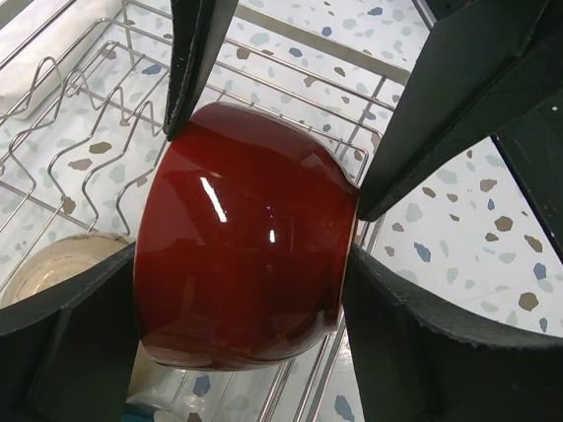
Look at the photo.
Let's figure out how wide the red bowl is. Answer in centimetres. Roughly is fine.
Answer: I'd say 7 cm.
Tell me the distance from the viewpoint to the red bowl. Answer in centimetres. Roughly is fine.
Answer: I'd estimate 12 cm.
